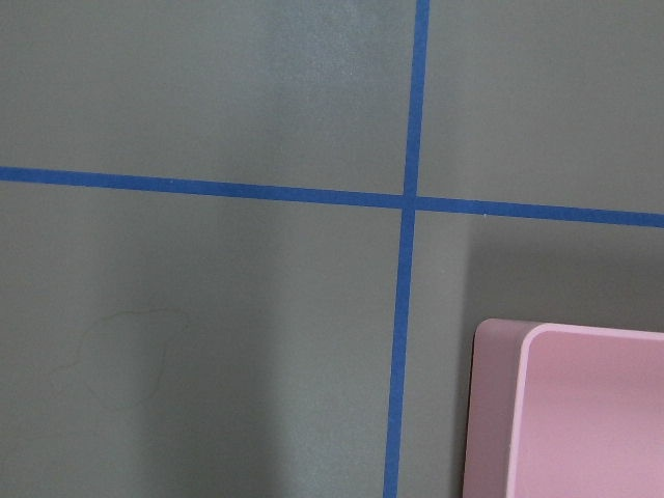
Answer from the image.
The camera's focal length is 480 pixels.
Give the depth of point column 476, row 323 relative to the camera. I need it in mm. 351
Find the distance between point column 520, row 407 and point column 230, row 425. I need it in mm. 201
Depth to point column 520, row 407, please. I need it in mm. 248
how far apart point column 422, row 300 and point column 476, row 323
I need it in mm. 43
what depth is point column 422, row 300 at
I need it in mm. 350
